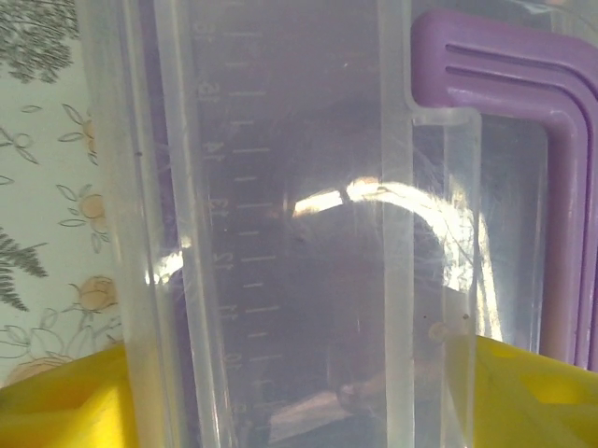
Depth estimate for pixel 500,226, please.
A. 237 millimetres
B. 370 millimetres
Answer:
A
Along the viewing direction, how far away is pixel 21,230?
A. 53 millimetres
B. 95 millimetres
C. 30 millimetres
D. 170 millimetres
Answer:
D
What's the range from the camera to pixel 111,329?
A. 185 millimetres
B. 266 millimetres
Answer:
A
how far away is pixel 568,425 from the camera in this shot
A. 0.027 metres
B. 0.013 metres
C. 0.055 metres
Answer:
C
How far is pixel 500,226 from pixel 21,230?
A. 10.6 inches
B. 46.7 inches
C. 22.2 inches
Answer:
A
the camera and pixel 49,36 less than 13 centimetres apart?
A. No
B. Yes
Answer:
A
